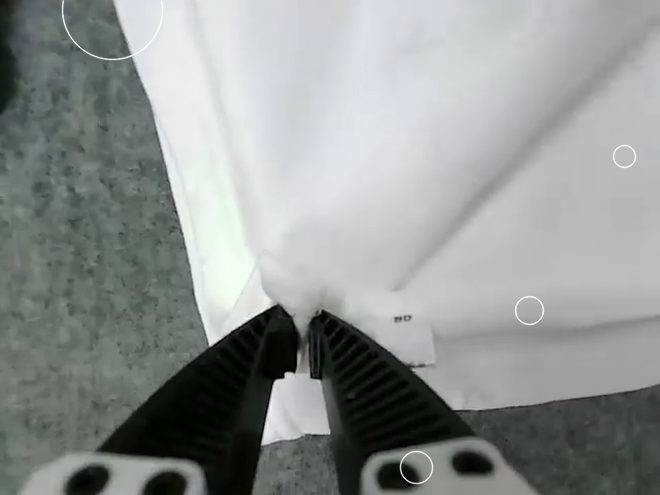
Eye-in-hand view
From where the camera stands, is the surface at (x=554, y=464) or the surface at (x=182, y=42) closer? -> the surface at (x=182, y=42)
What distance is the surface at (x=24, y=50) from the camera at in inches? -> 5.5in
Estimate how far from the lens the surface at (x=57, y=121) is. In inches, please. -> 5.7in
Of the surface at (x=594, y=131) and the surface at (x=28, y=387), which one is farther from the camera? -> the surface at (x=28, y=387)
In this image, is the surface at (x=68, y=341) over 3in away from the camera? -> yes
